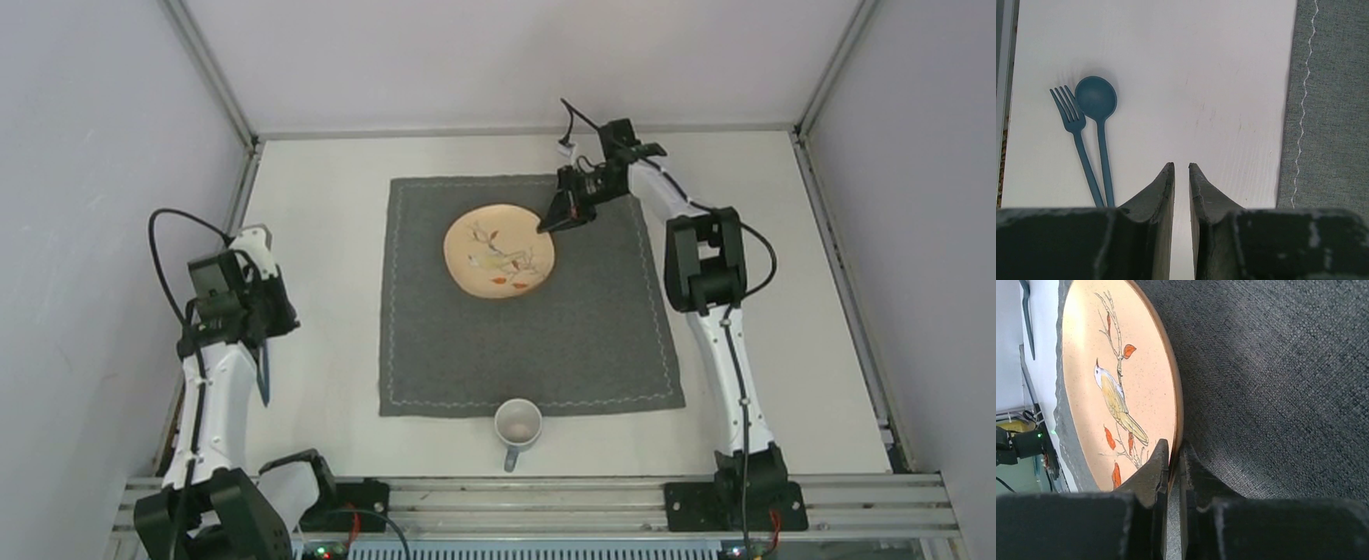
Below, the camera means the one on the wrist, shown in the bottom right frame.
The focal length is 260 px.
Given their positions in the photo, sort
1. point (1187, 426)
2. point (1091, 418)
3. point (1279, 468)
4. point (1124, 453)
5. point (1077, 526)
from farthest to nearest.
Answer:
point (1091, 418)
point (1124, 453)
point (1187, 426)
point (1279, 468)
point (1077, 526)

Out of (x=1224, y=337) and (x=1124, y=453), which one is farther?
(x=1124, y=453)

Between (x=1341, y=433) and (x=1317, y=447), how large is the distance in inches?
0.43

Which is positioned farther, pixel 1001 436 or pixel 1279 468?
pixel 1001 436

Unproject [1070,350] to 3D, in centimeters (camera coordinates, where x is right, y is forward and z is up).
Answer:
(-10.9, 24.3, 6.8)

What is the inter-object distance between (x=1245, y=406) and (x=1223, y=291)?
5.6 centimetres

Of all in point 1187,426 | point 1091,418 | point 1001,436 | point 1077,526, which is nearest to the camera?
point 1077,526

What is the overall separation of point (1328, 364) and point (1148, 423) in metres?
0.118

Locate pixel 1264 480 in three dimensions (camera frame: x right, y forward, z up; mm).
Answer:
(40, 125, -29)

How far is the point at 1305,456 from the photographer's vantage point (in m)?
0.106

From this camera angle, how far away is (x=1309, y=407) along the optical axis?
3.96 inches

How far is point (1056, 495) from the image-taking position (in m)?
0.035

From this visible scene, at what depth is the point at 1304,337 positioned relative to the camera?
96mm

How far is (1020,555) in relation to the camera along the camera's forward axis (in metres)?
0.030

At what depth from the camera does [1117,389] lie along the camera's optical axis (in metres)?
0.210

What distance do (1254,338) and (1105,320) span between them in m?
0.125

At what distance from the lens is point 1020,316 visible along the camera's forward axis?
2.188 feet

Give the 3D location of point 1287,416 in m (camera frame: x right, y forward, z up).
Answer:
(0.044, 0.109, 0.002)

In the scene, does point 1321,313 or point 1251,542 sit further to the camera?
point 1321,313

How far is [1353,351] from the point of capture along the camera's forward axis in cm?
8.5

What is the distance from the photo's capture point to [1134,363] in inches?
7.02

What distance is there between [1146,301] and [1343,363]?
93mm
